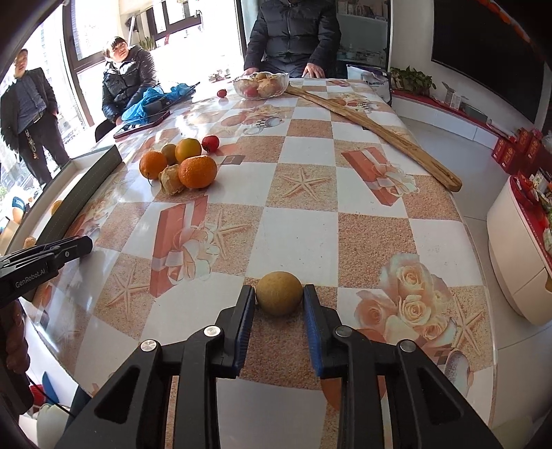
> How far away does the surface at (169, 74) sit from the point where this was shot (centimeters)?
I'd estimate 104.8 centimeters.
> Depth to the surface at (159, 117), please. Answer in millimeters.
That's 390 millimeters.
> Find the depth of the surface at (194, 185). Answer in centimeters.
Roughly 18.6 centimeters.
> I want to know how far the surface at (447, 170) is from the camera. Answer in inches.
Estimated at 7.0 inches.
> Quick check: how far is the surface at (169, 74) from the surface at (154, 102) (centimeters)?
Approximately 113.1 centimeters.
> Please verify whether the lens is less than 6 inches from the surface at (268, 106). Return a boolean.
False
